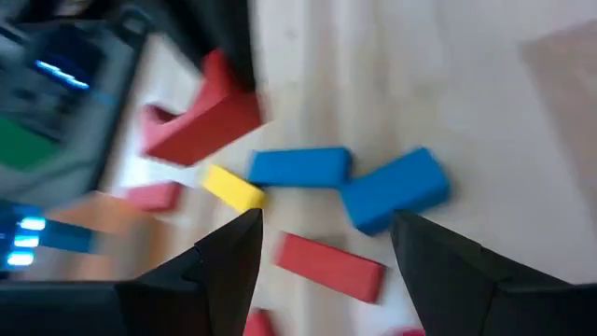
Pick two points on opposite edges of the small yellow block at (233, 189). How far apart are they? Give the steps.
Physical span ≈ 2.5 cm
Endpoints: (225, 204), (240, 179)
Span in pixels = √((240 - 225)² + (204 - 179)²) = 29 px
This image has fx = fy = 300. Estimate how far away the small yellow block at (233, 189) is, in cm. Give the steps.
Depth = focal length · physical span / span in pixels = 300 · 2.5 / 29 = 25.9 cm
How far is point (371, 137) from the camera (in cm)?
23.7
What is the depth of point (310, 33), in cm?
32.6
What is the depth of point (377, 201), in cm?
18.3
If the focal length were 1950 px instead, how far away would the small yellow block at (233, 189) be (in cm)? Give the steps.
Depth = focal length · physical span / span in pixels = 1950 · 2.5 / 29 = 168.1 cm
